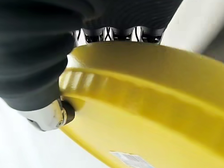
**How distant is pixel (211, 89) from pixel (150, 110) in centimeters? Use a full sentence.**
The Euclidean distance from pixel (150, 110) to pixel (211, 89) measures 2.8cm.

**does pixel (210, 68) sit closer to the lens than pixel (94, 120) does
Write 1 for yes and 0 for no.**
1

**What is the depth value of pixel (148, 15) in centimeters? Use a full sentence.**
Pixel (148, 15) lies at roughly 7.9cm from the camera.

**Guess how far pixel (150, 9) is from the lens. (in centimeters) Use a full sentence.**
The camera sees pixel (150, 9) at a depth of 7.5cm.

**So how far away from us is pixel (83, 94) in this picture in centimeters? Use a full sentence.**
The distance between the lens and pixel (83, 94) is 8.1cm.

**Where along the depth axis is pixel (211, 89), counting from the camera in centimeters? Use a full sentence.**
Pixel (211, 89) sits 6.4cm from the camera.

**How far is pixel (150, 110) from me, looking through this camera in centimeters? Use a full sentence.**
Measured from the camera, pixel (150, 110) is 6.6cm away.

